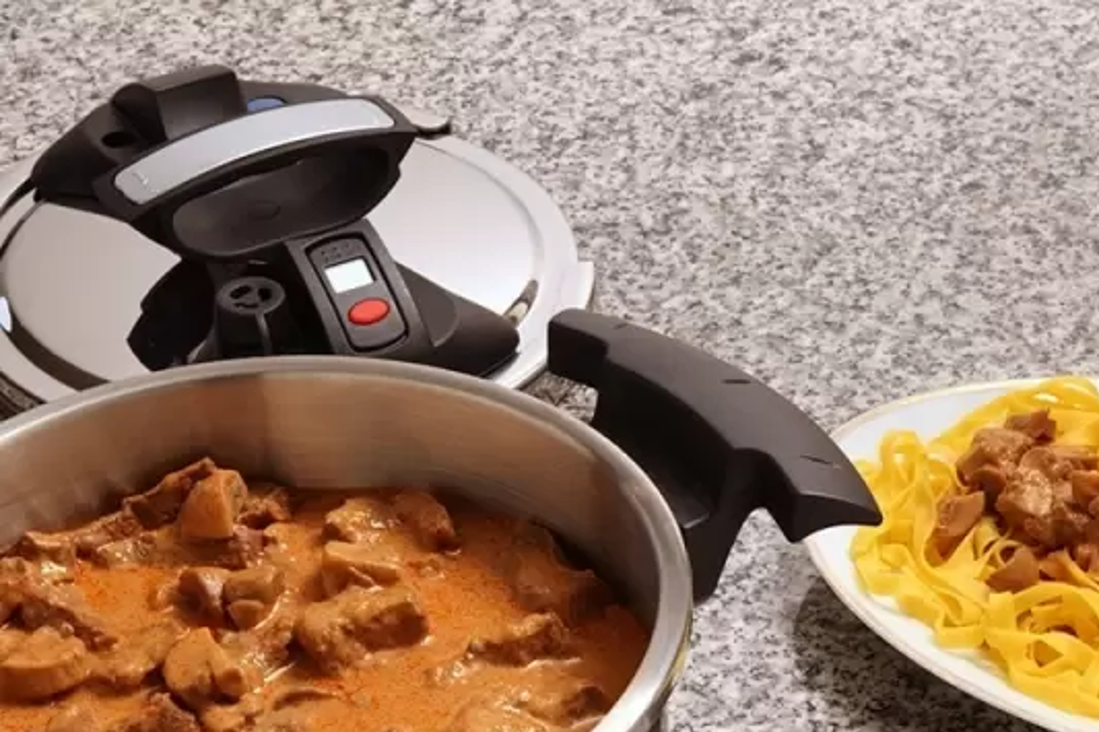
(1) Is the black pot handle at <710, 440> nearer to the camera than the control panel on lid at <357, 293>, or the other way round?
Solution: The black pot handle.
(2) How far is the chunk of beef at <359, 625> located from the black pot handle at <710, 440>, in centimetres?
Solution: 11.5 cm.
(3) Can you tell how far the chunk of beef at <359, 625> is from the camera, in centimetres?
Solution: 80.9 cm.
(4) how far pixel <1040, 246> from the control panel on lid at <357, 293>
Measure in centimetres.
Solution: 39.5 cm.
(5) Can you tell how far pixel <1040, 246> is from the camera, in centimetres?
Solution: 134.5 cm.
